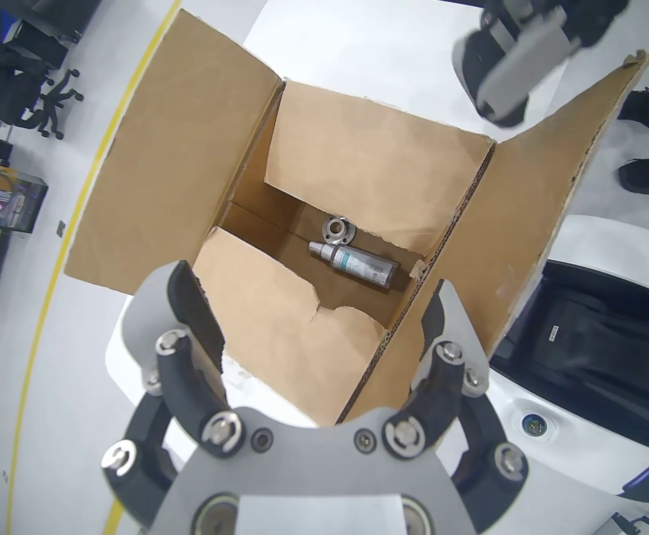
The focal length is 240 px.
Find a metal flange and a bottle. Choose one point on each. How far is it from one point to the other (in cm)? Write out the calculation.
Metal flange: pixel (335, 229), depth ≈ 40.4 cm
Bottle: pixel (355, 265), depth ≈ 35.6 cm
Difference across the image ≈ 6.5 cm
Depth difference = 40.4 − 35.6 = 4.8 cm
Straight-line distance = √(difference across the image² + depth difference²) = √(6.5² + 4.8²) = 8.1 cm
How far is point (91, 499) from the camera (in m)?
1.432
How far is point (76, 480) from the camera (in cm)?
150.3
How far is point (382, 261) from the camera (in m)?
0.349
